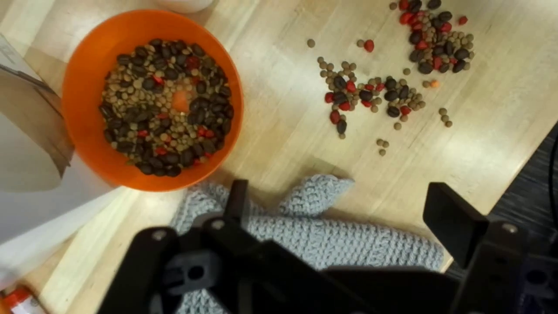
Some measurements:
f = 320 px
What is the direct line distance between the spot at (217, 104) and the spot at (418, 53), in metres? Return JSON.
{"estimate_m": 0.165}
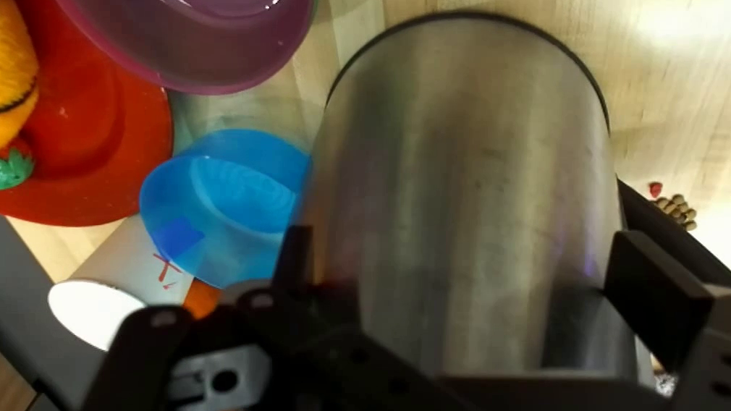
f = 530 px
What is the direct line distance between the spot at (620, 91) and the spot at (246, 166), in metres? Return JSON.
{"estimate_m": 0.198}
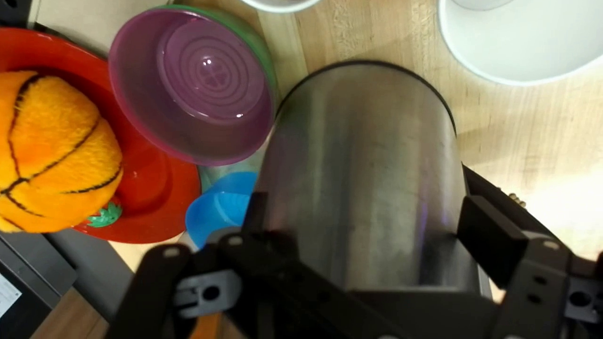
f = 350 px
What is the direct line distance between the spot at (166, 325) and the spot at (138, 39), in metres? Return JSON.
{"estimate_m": 0.223}
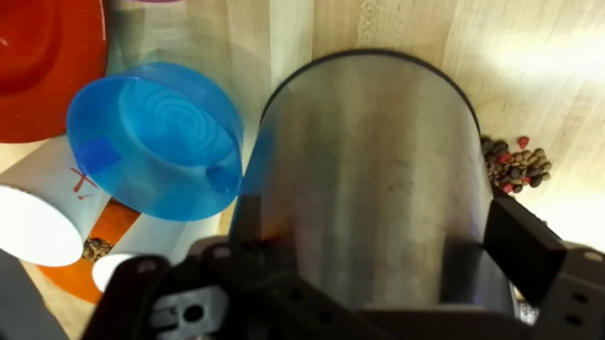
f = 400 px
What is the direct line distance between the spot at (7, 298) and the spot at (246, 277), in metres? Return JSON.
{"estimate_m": 3.016}
